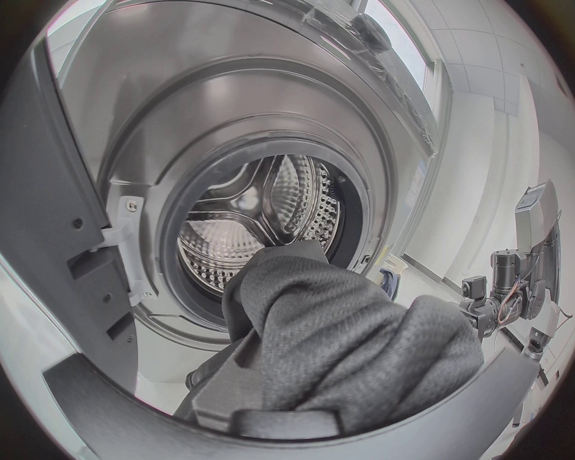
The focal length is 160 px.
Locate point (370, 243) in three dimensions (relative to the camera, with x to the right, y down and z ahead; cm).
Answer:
(17.0, 2.8, 29.3)

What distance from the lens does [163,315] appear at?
6.53 inches

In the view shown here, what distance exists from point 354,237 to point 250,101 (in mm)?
259

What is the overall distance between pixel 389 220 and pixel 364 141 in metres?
0.178

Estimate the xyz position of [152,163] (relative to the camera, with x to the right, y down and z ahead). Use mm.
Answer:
(-113, -55, 99)

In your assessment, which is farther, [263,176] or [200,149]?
[263,176]

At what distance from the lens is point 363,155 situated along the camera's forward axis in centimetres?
18.7

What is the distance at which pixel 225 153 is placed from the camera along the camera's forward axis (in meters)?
0.118

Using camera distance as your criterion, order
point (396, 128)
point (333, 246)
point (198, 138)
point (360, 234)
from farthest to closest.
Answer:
point (333, 246)
point (360, 234)
point (396, 128)
point (198, 138)

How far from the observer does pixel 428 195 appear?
63.26 inches

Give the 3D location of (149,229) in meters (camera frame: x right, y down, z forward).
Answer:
(-0.131, 0.000, 0.117)

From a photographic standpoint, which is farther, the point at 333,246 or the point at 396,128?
the point at 333,246

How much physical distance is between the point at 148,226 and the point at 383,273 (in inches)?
26.46

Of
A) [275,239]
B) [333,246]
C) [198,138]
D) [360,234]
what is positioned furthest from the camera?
[275,239]

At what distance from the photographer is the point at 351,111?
0.481 feet

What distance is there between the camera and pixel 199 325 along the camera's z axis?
7.81 inches

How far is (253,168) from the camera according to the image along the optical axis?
402 mm

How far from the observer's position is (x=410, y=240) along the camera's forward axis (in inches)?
75.42

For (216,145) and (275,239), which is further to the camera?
(275,239)

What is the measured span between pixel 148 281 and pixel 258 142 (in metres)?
0.189

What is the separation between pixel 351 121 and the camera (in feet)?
0.508

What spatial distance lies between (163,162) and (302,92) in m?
0.143

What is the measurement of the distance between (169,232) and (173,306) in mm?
114
